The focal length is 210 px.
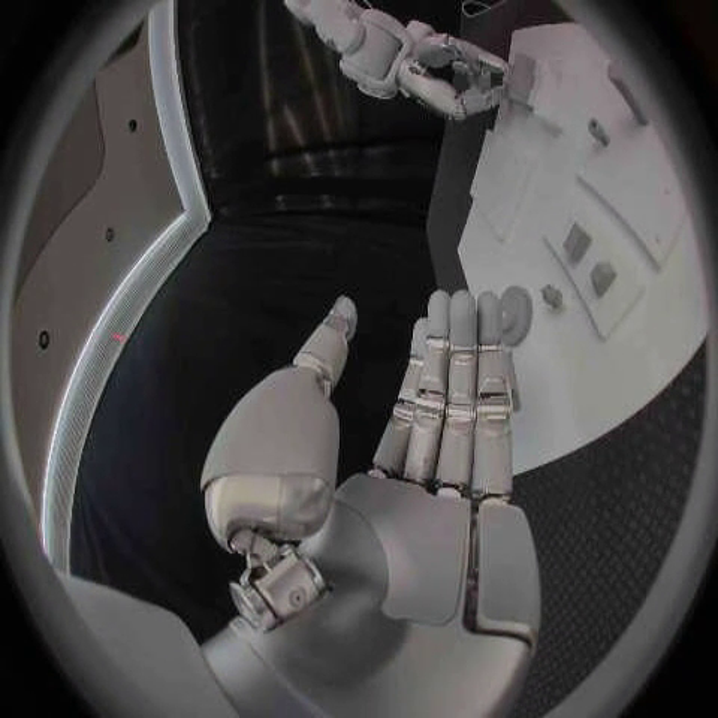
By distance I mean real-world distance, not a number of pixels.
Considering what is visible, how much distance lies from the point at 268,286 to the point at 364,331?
0.565 metres

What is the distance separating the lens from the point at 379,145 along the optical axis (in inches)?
36.52

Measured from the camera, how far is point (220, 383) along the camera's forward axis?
2.353ft

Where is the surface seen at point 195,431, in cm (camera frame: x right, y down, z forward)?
(-64.3, 22.4, 61.2)

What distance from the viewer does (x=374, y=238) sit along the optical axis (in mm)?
1193

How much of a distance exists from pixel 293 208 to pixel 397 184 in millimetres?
764

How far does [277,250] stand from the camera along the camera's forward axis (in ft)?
3.769

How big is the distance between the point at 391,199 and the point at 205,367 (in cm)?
129.3

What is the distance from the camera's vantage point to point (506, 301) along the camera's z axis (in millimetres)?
197

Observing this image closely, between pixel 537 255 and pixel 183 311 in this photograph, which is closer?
pixel 537 255

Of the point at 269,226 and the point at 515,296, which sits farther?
the point at 269,226

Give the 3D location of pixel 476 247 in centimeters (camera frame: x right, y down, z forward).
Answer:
(19.4, -15.2, 29.3)

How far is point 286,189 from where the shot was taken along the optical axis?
120.9 centimetres

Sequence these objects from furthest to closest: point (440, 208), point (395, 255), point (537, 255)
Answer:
point (395, 255)
point (440, 208)
point (537, 255)

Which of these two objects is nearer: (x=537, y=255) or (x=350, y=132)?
(x=537, y=255)

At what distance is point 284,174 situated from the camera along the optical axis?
1126 mm

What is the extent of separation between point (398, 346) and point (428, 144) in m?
0.937

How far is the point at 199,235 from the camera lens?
4.254 ft

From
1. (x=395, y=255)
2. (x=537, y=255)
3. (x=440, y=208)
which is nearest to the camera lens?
(x=537, y=255)

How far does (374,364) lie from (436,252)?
384 mm

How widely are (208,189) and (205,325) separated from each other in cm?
115.7

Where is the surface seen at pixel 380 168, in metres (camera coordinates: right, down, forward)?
(0.115, -0.924, 1.023)

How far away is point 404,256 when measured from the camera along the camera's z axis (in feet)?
3.647
